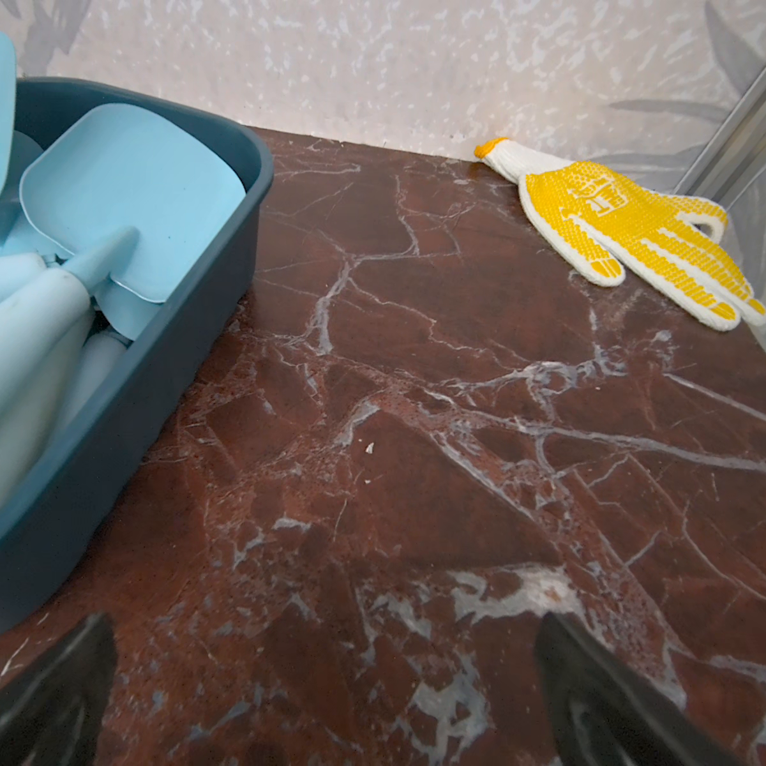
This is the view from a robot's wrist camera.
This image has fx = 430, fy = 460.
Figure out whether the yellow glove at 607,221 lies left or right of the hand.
Right
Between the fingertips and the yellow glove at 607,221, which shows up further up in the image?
The yellow glove at 607,221
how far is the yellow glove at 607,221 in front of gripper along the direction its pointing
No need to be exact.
Around 279 millimetres
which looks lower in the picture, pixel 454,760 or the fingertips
Pixel 454,760
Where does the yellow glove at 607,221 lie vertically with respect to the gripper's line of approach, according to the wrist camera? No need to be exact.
Up: 46 millimetres
